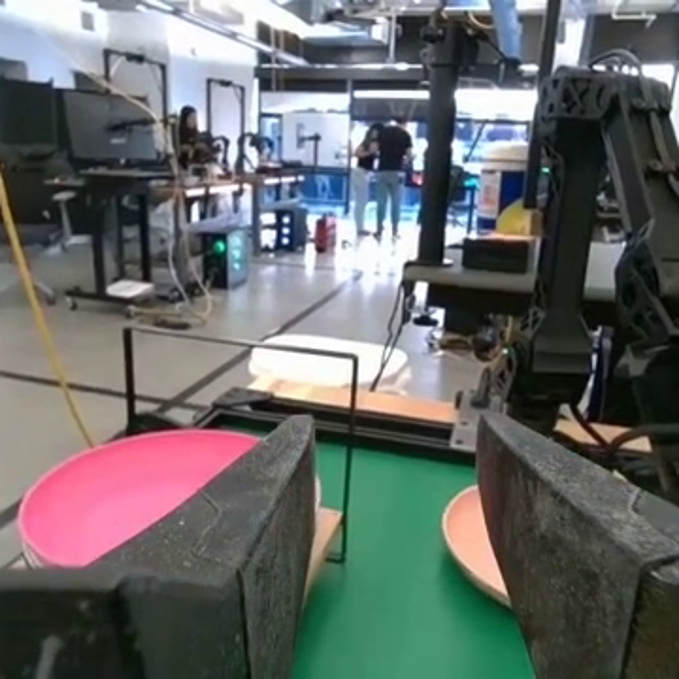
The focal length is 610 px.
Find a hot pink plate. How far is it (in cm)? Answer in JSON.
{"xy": [121, 498], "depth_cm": 45.1}
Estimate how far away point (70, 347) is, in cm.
347.2
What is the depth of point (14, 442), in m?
2.429
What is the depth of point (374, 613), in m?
0.448
